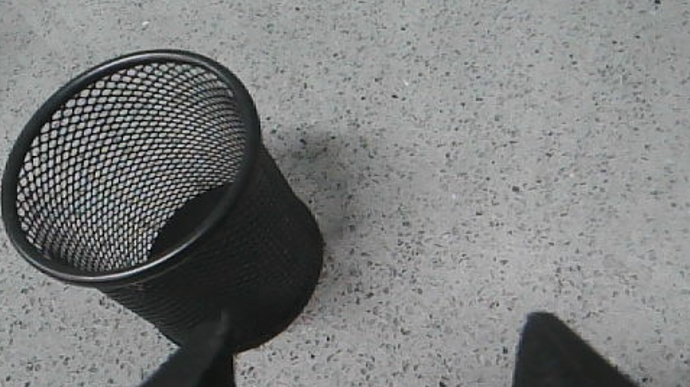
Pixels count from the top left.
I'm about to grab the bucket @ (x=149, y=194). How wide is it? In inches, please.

3 in

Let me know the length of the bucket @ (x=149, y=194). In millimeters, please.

124 mm

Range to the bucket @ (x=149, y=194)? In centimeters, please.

31 cm

